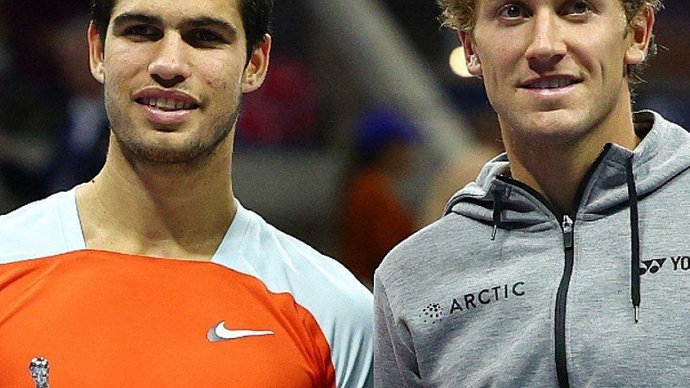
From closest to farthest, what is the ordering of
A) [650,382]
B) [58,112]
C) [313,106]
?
[650,382], [58,112], [313,106]

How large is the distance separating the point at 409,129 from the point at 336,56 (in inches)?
179

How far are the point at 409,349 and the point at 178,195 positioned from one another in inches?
19.8

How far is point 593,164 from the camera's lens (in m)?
5.03

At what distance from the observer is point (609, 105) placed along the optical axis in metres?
4.96

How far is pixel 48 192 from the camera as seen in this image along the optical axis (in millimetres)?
16808

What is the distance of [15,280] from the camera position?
5.42m

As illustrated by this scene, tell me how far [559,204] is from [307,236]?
15.9 metres

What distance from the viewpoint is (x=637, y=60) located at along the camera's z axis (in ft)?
16.7

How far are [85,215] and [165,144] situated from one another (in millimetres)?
354

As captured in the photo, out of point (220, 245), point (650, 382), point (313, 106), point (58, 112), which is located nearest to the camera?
point (650, 382)

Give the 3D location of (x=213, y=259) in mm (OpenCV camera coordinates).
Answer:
(-191, 96, 5583)

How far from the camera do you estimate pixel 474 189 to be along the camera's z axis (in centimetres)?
529

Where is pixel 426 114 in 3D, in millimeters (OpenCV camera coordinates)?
(444, -434, 20829)

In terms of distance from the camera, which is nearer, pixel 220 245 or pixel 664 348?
pixel 664 348

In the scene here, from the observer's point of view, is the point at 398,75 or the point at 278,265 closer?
the point at 278,265

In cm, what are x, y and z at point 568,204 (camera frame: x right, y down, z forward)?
(30, 1, 509)

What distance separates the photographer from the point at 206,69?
528 cm

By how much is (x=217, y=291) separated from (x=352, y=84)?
1655 centimetres

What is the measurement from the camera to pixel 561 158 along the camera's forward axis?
16.5 feet

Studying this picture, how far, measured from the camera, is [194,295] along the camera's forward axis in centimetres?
546

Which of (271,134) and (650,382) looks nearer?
(650,382)

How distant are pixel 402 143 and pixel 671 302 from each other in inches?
453
